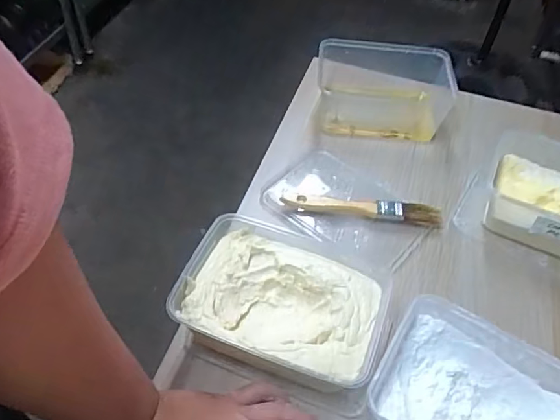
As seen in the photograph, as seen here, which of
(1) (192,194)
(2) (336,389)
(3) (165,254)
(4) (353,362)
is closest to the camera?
(4) (353,362)

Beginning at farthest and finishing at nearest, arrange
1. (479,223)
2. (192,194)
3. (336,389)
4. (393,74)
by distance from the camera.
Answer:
(192,194) → (393,74) → (479,223) → (336,389)

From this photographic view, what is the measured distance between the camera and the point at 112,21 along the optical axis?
2.269 metres

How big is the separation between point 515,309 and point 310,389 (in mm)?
226

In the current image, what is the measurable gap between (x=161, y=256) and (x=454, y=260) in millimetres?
954

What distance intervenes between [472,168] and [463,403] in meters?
0.302

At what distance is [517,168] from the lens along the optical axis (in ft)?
1.884

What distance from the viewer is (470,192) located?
23.06 inches

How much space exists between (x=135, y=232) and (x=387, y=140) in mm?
919

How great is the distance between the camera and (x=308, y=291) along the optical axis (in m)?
0.444

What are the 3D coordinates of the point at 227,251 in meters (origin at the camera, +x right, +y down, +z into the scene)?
(-0.048, 0.038, 0.458)

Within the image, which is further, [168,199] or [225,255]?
[168,199]

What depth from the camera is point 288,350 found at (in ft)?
1.295

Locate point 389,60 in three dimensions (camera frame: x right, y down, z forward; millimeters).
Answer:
(152, -207, 692)

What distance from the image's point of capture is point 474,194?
1.918ft

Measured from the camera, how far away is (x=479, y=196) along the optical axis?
0.580 m

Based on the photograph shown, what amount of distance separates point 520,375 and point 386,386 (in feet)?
0.378

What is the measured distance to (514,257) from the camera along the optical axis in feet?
1.755

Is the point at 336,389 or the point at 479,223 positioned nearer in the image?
the point at 336,389

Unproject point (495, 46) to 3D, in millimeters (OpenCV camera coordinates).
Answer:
(857, -650, 1980)

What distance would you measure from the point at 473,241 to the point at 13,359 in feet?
1.489

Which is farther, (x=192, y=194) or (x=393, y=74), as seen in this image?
(x=192, y=194)

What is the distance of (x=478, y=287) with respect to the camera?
515 mm
